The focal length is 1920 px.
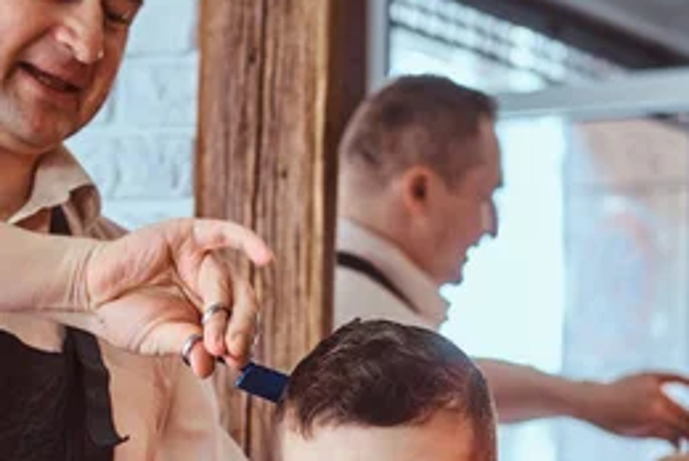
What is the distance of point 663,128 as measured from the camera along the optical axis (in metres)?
2.97

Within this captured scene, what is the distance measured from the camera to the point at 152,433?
2.03 m

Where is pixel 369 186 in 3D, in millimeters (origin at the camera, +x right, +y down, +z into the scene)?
(32, -56, 2475)

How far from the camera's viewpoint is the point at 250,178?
7.51ft

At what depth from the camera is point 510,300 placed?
8.63ft

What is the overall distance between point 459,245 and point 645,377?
0.35 m

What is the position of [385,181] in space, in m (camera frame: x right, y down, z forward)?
(0.05, -0.06, 2.50)

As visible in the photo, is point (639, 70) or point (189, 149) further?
point (639, 70)

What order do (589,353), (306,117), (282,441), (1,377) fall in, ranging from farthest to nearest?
(589,353) > (306,117) > (1,377) > (282,441)

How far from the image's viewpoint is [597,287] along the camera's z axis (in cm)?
284

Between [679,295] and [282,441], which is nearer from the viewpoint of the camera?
[282,441]

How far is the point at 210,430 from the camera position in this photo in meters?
2.08

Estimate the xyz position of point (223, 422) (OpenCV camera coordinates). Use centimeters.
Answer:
(-14, 23, 227)

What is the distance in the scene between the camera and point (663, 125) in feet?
9.74

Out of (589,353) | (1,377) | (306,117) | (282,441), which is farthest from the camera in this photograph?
(589,353)

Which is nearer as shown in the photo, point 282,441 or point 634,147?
point 282,441

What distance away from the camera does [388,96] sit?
2.56 m

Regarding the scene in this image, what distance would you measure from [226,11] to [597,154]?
0.80 meters

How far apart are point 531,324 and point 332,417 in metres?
1.17

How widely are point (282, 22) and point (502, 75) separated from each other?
0.54 metres

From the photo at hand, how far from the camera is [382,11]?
8.30 feet

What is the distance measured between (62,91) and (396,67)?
711 mm

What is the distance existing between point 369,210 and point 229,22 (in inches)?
12.7
